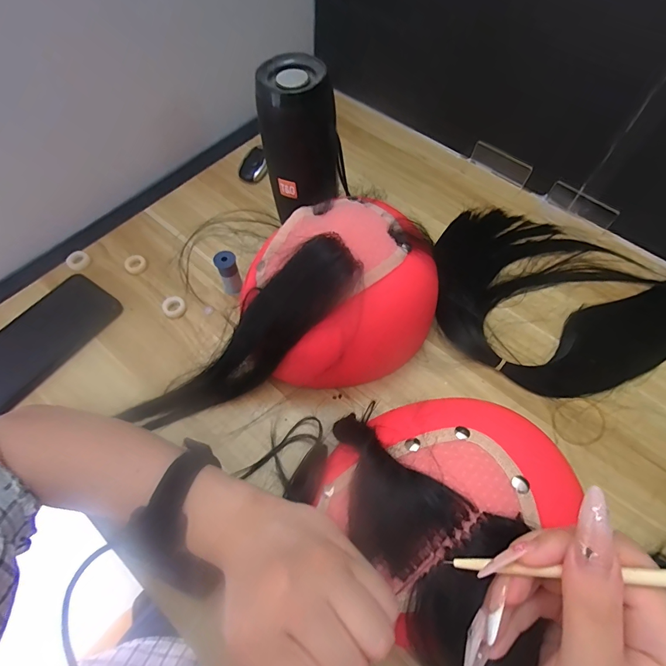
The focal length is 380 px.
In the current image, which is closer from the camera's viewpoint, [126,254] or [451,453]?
[451,453]

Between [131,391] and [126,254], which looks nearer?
[131,391]

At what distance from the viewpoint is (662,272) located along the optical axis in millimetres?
438

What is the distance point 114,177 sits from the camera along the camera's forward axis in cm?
43.0

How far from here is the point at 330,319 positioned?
0.29 meters

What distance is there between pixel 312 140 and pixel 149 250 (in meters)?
0.24

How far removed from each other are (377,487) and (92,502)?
215 mm

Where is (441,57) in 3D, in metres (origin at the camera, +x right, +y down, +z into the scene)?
(0.144, -0.367, 0.505)

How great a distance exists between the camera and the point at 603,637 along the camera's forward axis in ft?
0.47

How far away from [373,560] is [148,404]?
0.816 feet

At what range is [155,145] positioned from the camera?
17.54 inches

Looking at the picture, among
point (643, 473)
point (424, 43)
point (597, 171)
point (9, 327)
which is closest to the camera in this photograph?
point (643, 473)

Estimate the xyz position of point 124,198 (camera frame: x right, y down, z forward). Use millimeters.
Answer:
(-259, -167, 471)

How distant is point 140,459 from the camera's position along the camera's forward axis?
12.10 inches

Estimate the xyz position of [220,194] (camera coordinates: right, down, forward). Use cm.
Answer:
(-14.1, -17.4, 47.6)

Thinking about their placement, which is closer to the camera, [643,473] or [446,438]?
[446,438]

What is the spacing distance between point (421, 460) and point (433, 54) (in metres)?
0.53

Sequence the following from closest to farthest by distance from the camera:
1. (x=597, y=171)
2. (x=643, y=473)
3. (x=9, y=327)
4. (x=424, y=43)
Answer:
(x=643, y=473)
(x=9, y=327)
(x=597, y=171)
(x=424, y=43)

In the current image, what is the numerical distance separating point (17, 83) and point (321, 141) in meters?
0.21

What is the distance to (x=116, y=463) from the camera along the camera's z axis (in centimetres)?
29.5

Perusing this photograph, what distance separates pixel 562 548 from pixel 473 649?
67 millimetres

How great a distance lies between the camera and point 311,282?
28.7 cm

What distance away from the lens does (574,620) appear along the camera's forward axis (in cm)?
15.1
